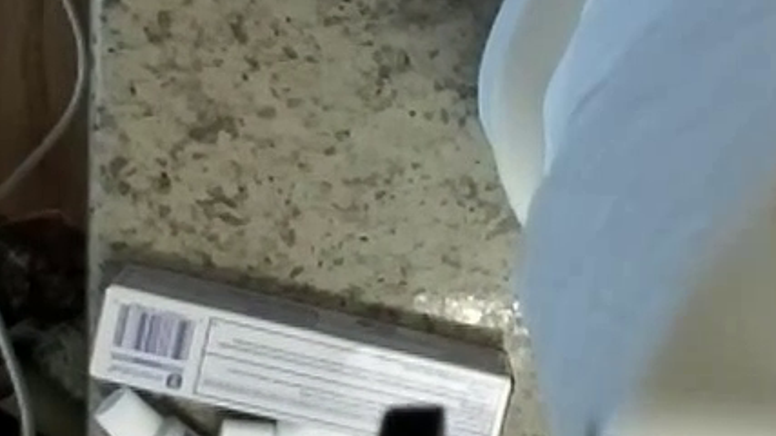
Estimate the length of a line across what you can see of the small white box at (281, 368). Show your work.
True span: about 14.2 cm
Edges: (98, 323), (502, 424)
Span in pixels = sqrt((502 - 98)^2 + (424 - 323)^2) = 416 px
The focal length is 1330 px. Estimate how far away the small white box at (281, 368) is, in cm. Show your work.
Depth = focal length * true span / span in pixels = 1330 * 14.2 / 416 = 45.4 cm
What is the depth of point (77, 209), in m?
1.288
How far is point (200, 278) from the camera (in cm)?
47.7
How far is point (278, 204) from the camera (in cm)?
47.4
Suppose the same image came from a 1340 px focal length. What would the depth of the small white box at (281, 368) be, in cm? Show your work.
Depth = focal length * true span / span in pixels = 1340 * 14.2 / 416 = 45.7 cm
